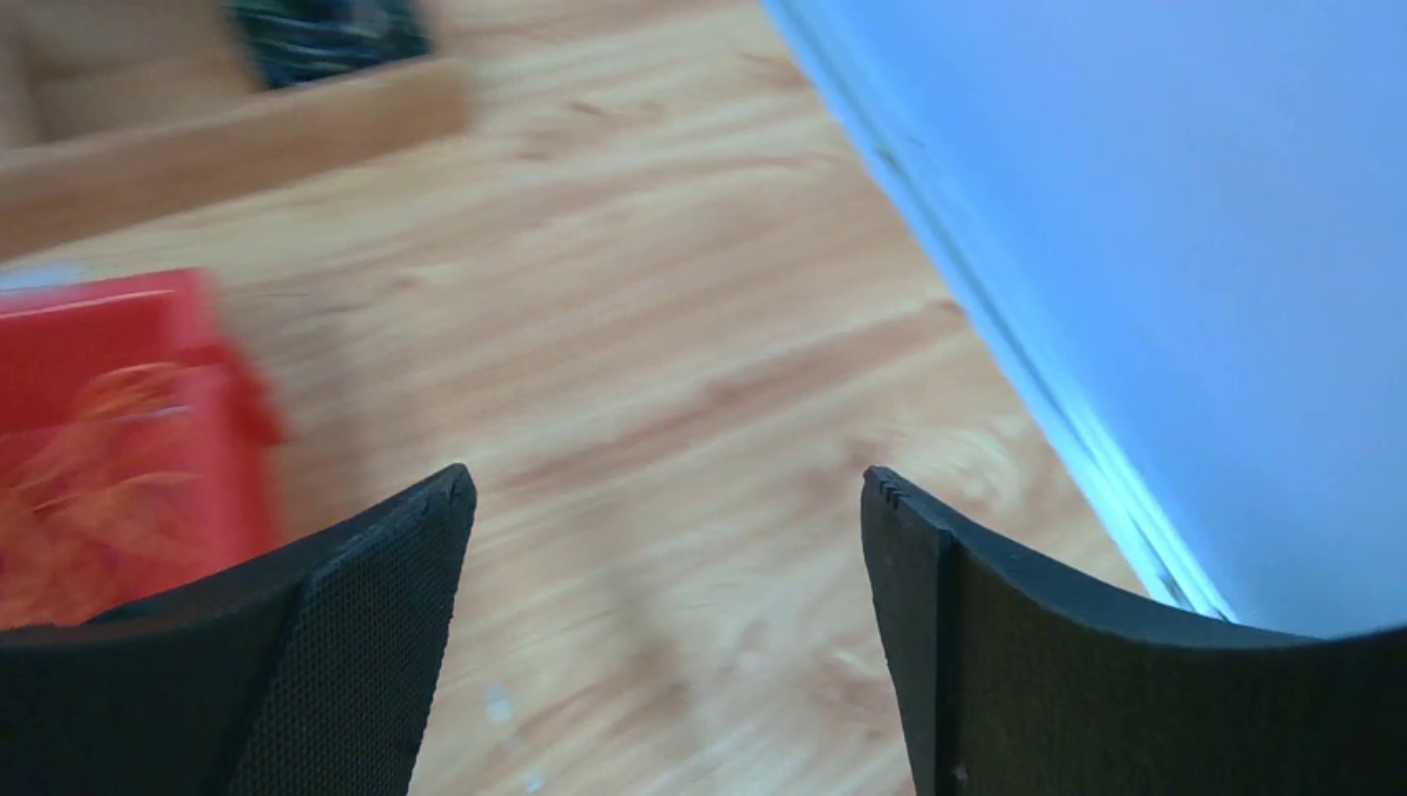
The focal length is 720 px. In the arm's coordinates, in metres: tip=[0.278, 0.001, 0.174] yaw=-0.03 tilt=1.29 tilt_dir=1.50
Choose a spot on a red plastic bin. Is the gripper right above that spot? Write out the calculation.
Red plastic bin: pixel (100, 327)
Going straight down, the gripper lands at: (618, 600)
Offset right in the picture ≈ -0.180 m
Offset up in the picture ≈ 0.073 m
Picture right, in the arm's axes = (cos(yaw), sin(yaw)) = (cos(-0.03), sin(-0.03)) = (1.000, -0.030)
Picture up, in the arm's axes = (-sin(yaw), cos(yaw)) = (0.030, 1.000)
Move = offset right * picture right + offset up * picture up = -0.180 * (1.000, -0.030) + 0.073 * (0.030, 1.000) = (-0.178, 0.078) m
New position = tip + move = (0.278, 0.001) + (-0.178, 0.078) = (0.100, 0.079) m
Length of the move = sqrt((-0.178)^2 + 0.078^2) = 0.194 m
Lined up (within 0.02 m)? 0.194 >= 0.02, so no
